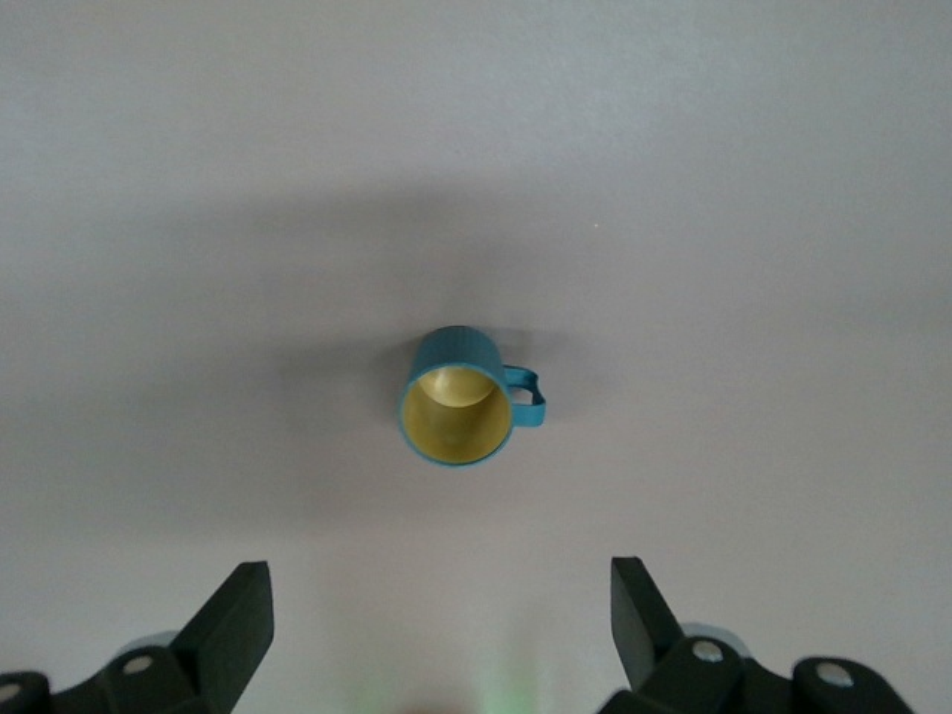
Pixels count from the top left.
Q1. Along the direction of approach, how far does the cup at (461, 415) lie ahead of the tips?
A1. About 13.0 inches, forward only.

